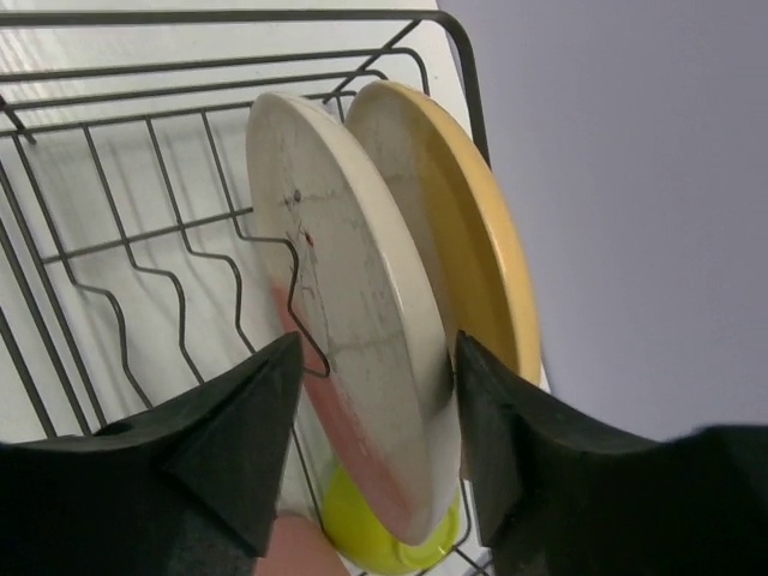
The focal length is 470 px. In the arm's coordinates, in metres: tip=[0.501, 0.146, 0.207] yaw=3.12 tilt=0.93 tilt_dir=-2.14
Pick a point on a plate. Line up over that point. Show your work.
Plate: at (399, 393)
Spot straight below the gripper: (376, 344)
Error right in the picture ≈ 0.011 m
Error up in the picture ≈ -0.020 m
Picture right, in the arm's axes = (cos(yaw), sin(yaw)) = (cos(3.12), sin(3.12)) = (-1.000, 0.022)
Picture up, in the arm's axes = (-sin(yaw), cos(yaw)) = (-0.022, -1.000)
Move = error right × picture right + error up × picture up = 0.011 × (-1.000, 0.022) + (-0.020) × (-0.022, -1.000) = (-0.011, 0.020) m
Target = tip + move = (0.501, 0.146) + (-0.011, 0.020) = (0.490, 0.166) m
Length of the move = √((-0.011)² + 0.020²) = 0.023 m
Lined up before moving (within 0.02 m)? 0.023 ≥ 0.02, so no
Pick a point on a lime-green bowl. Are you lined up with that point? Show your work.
Lime-green bowl: at (355, 533)
Spot straight below the gripper: (376, 344)
Error right in the picture ≈ 0.069 m (measured in the arm's xy plane; from this camera angle, the point appears left of the landing spot)
Error up in the picture ≈ -0.173 m
Picture right, in the arm's axes = (cos(yaw), sin(yaw)) = (cos(3.12), sin(3.12)) = (-1.000, 0.022)
Picture up, in the arm's axes = (-sin(yaw), cos(yaw)) = (-0.022, -1.000)
Move = error right × picture right + error up × picture up = 0.069 × (-1.000, 0.022) + (-0.173) × (-0.022, -1.000) = (-0.065, 0.175) m
Target = tip + move = (0.501, 0.146) + (-0.065, 0.175) = (0.436, 0.321) m
Length of the move = √((-0.065)² + 0.175²) = 0.187 m
Lined up (within 0.02 m)? 0.187 ≥ 0.02, so no
